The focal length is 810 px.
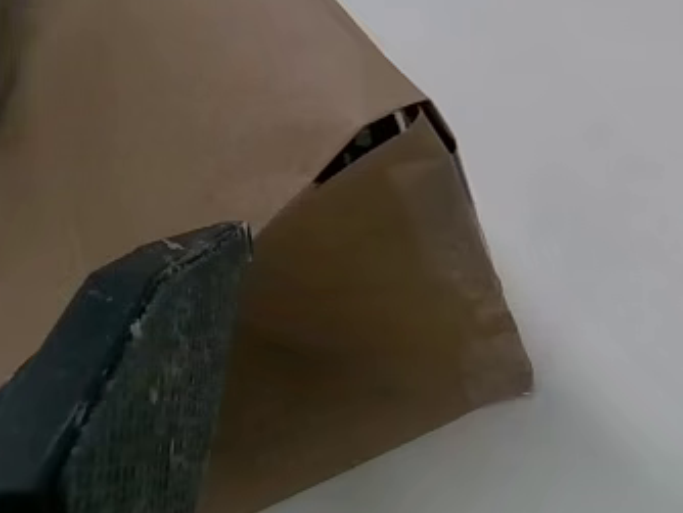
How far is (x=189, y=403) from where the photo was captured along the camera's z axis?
0.09 m

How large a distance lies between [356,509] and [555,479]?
0.05m

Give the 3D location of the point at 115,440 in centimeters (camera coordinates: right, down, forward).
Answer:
(-1.8, 1.5, 6.9)

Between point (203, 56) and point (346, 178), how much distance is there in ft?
0.16

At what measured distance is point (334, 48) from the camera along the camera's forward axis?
141 millimetres

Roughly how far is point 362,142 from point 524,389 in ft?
0.33

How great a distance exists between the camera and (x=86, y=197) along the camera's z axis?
171 millimetres

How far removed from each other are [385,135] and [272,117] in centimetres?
2.2

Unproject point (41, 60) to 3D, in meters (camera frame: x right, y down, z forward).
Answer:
(-0.078, -0.052, 0.216)

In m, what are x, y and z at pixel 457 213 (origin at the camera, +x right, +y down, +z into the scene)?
(0.021, -0.008, 0.147)

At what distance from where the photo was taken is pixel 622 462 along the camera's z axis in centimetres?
19.2

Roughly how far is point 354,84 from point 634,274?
0.421ft

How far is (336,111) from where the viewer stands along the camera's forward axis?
0.435 ft

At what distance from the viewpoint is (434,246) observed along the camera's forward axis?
153 millimetres

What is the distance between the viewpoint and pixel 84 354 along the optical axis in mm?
71

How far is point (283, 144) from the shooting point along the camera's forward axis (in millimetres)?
138

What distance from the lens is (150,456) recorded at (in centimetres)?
7.5
